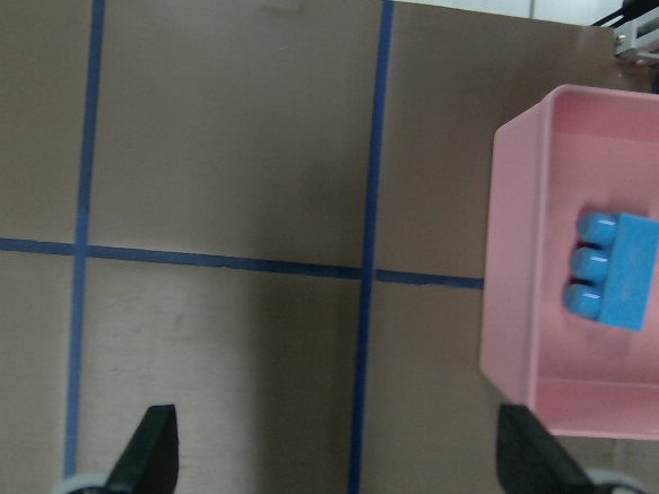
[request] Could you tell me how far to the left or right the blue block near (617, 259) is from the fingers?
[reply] 9.7 in to the right
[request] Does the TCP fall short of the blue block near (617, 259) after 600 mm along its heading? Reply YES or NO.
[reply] NO
